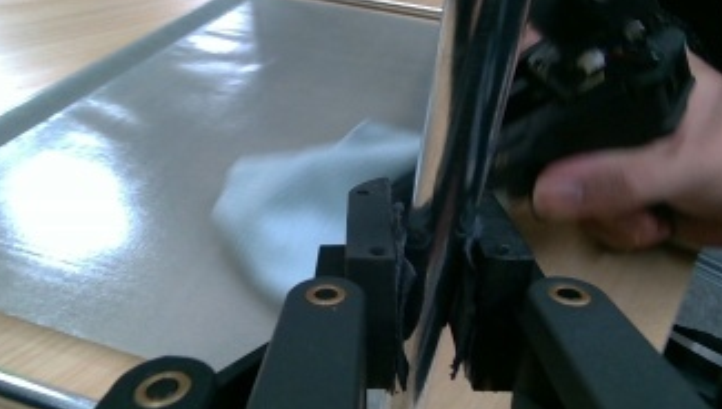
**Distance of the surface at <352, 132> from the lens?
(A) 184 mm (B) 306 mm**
B

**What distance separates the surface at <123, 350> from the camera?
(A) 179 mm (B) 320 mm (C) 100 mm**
A

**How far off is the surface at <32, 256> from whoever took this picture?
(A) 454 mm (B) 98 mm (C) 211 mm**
C

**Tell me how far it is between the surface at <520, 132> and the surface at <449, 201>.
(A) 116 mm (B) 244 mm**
A

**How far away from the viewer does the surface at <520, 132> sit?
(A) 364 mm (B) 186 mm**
B

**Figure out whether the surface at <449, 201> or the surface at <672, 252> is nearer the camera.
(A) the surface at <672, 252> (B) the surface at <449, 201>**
B

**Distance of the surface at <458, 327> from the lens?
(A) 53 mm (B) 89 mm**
B

